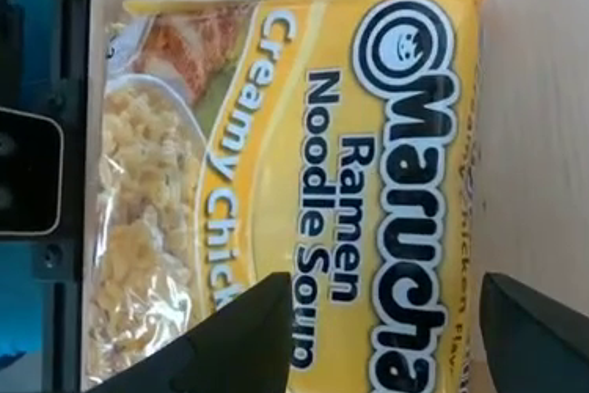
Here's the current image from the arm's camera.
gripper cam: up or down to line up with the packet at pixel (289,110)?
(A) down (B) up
B
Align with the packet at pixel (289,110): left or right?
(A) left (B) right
A
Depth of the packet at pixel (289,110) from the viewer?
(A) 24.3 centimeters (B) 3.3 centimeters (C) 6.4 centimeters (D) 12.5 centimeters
D
